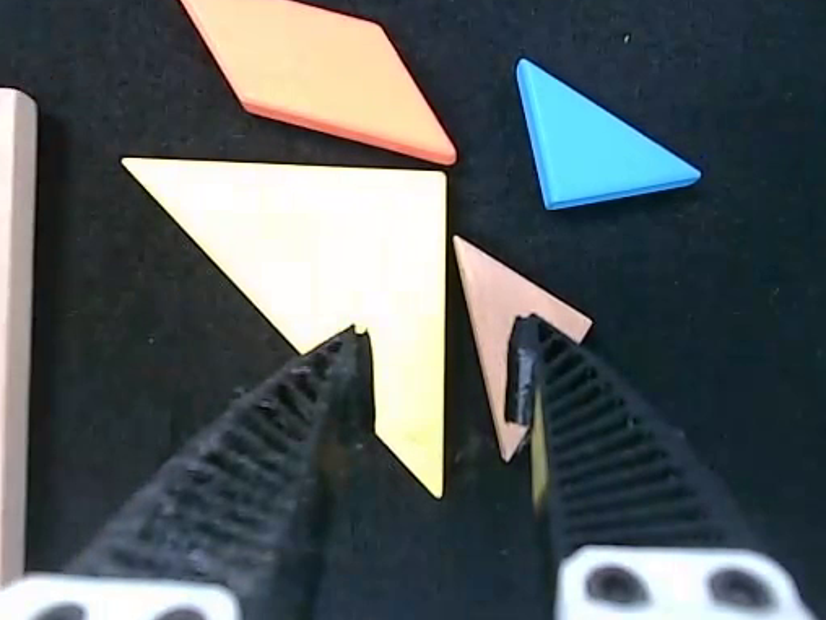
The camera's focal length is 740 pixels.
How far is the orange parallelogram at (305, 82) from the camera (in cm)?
17.6
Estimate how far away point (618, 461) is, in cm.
9.7
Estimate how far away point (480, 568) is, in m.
0.157
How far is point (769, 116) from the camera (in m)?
0.176
